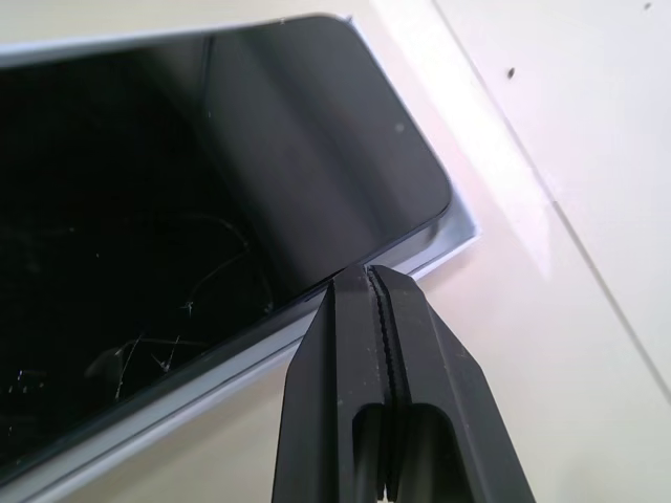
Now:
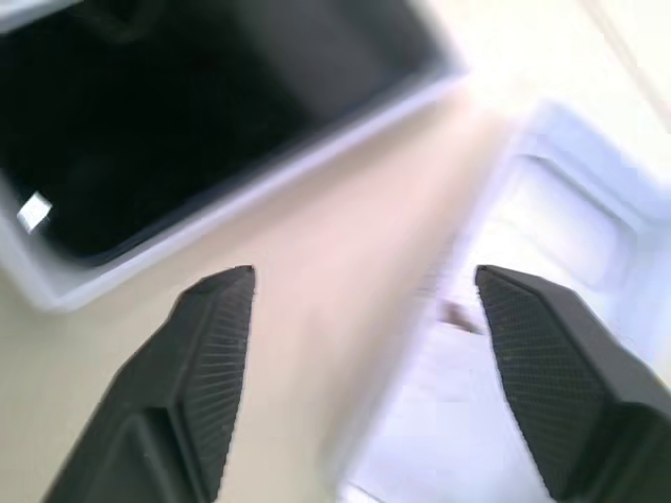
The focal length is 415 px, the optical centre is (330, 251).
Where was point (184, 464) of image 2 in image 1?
on the gripper
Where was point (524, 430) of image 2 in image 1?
on the gripper
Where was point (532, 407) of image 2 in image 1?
on the gripper
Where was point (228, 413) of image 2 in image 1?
on the gripper
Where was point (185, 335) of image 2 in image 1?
on the gripper
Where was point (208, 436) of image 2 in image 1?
on the gripper
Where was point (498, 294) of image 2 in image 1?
on the gripper
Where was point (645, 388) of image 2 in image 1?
on the gripper
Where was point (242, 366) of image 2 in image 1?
out of view
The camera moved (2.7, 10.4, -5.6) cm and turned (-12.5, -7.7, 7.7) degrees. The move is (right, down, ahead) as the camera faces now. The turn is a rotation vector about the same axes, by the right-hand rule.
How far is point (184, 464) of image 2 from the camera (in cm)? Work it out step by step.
Match in image 1: it moves with the camera, so can't triangulate
Depth ≈ 6.1 cm
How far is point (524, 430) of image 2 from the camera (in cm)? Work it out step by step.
Match in image 1: it moves with the camera, so can't triangulate
Depth ≈ 7.8 cm
